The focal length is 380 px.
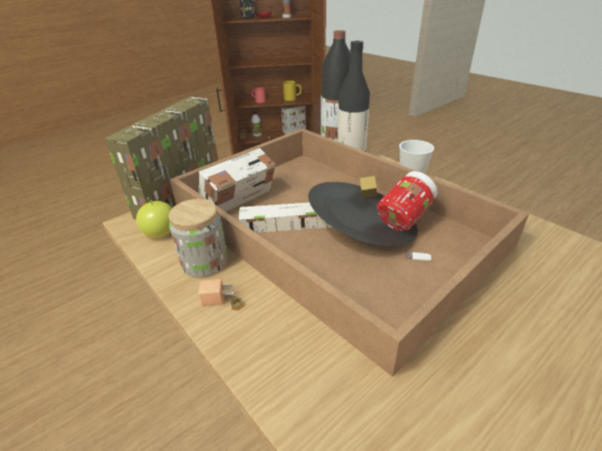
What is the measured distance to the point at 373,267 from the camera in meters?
0.690

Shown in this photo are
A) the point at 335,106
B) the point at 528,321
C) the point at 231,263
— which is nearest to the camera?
the point at 528,321

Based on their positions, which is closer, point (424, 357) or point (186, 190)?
point (424, 357)

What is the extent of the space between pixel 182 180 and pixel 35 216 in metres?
2.160

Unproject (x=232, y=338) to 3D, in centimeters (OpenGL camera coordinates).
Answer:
(-10.3, -17.1, -57.5)

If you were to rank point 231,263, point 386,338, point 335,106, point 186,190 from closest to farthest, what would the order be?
point 386,338 → point 231,263 → point 186,190 → point 335,106

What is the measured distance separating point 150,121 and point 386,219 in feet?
1.738

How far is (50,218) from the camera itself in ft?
7.949

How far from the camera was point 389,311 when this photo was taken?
605 mm

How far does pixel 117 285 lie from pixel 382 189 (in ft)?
5.081

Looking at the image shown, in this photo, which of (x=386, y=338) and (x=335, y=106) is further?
(x=335, y=106)

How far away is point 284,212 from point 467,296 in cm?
37.0

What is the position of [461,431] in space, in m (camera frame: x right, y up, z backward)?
(0.192, -0.247, -0.455)

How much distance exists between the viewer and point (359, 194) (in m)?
0.849

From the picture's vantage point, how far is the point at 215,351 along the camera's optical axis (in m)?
0.557

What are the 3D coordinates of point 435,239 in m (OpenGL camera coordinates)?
(0.266, -0.027, -0.751)

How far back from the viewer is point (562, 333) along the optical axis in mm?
565

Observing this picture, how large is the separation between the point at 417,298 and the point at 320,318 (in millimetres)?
166

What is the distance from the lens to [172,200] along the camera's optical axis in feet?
2.860

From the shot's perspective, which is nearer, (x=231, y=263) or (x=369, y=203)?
(x=231, y=263)

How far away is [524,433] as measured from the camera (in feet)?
1.479

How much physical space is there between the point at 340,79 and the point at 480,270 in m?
0.589

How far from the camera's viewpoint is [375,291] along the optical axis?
2.102ft
